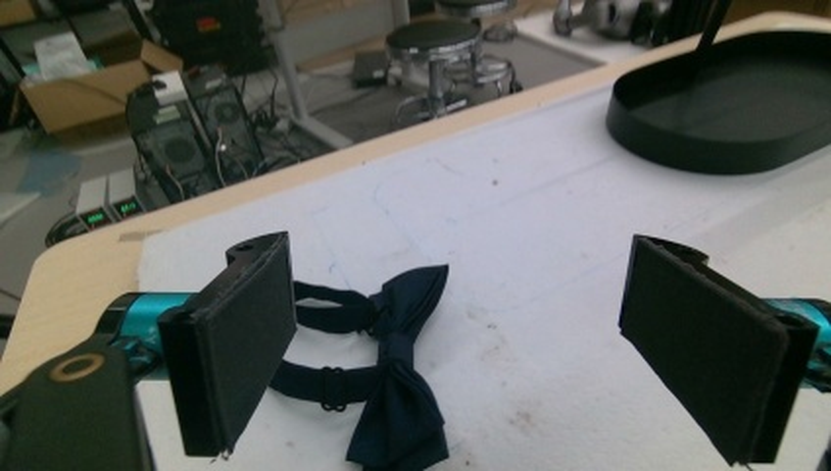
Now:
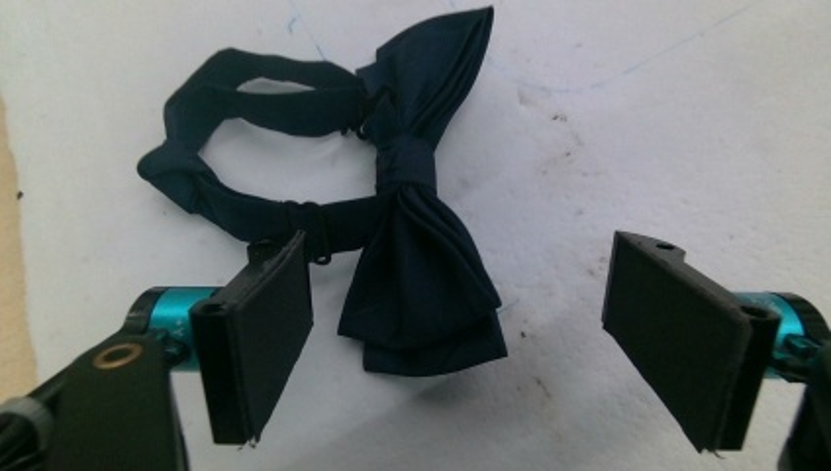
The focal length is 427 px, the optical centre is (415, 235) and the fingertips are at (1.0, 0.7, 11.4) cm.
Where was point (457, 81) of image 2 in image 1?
[427, 303]
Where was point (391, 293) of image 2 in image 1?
[383, 431]
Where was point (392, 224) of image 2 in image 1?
[385, 384]
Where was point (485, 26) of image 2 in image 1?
[443, 273]
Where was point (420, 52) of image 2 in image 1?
[407, 286]
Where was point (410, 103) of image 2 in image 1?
[400, 314]
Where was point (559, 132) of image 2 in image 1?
[491, 335]
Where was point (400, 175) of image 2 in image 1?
[392, 355]
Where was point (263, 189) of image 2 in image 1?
[308, 363]
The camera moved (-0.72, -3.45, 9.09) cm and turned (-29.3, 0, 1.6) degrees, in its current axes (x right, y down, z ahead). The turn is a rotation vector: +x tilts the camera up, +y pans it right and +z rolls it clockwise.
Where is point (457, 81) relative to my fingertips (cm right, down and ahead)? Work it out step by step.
Same point in image 1: (427, 303)
Lens distortion: small
Corrected for the turn = (427, 303) rotated by (29.3, 0, -1.6) degrees = (426, 77)
Disparity in x = 426 − 457 = -31 px
Pixels from centre = 426 − 415 = 11 px
Depth = (focal length × move right − pixels from centre × move ahead) / disparity = (427 × (-0.72) − 11 × 9.09) / (-31) = (-307.44 − 99.99) / (-31) = -407.43 / (-31) = 13.1 cm
Right of the camera = (x − centre x) × depth / focal length = (457 − 415) × 13.1 / 427 = 1.3 cm
Down from the camera = (y − centre y) × depth / focal length = (81 − 235) × 13.1 / 427 = -4.7 cm
Offset = (right, down, depth) − fingertips = (1.3, -4.7, 13.1) − (1.0, 0.7, 11.4) = (0.3, -5.4, 1.7) cm
Between the fingers? no
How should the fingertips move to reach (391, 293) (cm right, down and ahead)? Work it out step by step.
Same point in image 1: (383, 431)
Lens distortion: small
Corrected for the turn = (383, 431) rotated by (29.3, 0, -1.6) degrees = (388, 201)
Disparity in y = 201 − 293 = -92 px
Pixels from centre = 201 − 235 = -34 px
Depth = (focal length × move down − pixels from centre × move ahead) / disparity = (427 × (-3.45) − (-34) × 9.09) / (-92) = (-1473.15 − (-309.06)) / (-92) = -1164.09 / (-92) = 12.7 cm
Right of the camera = (x − centre x) × depth / focal length = (391 − 415) × 12.7 / 427 = -0.7 cm
Down from the camera = (y − centre y) × depth / focal length = (293 − 235) × 12.7 / 427 = 1.7 cm
Offset = (right, down, depth) − fingertips = (-0.7, 1.7, 12.7) − (1.0, 0.7, 11.4) = (-1.7, 1.0, 1.3) cm
Between the fingers? maybe
